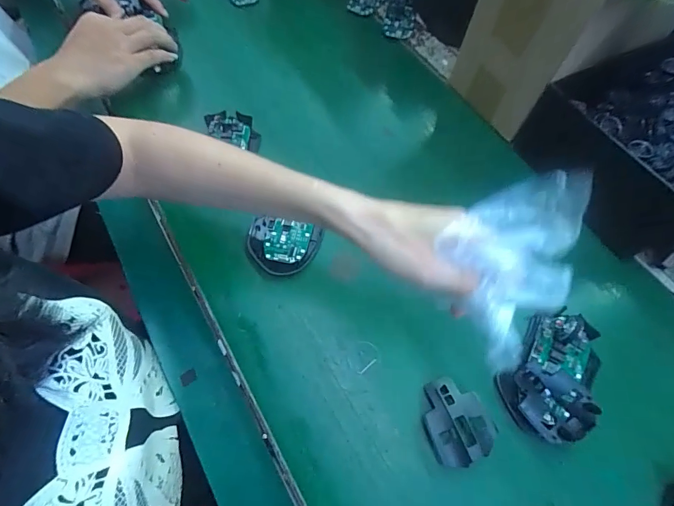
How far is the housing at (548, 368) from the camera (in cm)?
32.7
